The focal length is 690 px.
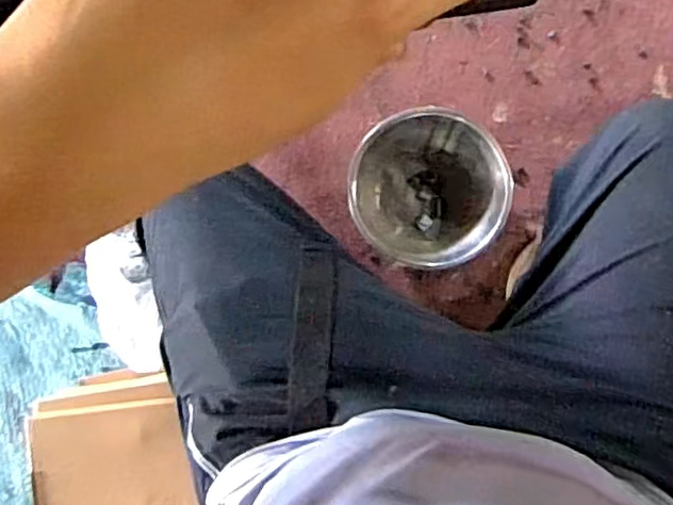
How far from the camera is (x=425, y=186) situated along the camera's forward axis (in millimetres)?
1133

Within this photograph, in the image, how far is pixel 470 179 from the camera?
1.12 meters

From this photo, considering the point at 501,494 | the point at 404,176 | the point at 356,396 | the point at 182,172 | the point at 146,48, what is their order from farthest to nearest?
the point at 404,176, the point at 356,396, the point at 501,494, the point at 182,172, the point at 146,48

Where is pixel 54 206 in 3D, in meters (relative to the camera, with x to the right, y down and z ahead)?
(-0.078, -0.013, 0.192)

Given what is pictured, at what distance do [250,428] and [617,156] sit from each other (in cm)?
40.9

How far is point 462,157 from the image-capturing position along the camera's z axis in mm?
1110

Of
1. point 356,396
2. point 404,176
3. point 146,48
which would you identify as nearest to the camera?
point 146,48

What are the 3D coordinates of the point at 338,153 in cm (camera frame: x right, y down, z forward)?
(0.3, -16.5, 116.1)

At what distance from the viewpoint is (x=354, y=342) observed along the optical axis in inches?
22.96

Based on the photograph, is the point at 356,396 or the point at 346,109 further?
the point at 346,109

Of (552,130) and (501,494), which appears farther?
(552,130)

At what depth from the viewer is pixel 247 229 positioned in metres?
0.65

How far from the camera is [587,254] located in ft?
2.02

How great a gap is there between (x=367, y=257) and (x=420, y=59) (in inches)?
13.51

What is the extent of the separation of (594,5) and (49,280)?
1025 millimetres

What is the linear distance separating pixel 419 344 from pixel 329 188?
1.986 ft

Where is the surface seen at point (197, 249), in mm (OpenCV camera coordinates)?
(-130, -2, 647)

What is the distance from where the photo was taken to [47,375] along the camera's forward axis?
3.876ft

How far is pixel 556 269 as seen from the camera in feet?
2.08

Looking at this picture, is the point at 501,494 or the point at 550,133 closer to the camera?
the point at 501,494

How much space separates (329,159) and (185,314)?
0.59 m

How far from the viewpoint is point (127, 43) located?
0.565 feet

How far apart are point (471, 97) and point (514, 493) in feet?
2.90
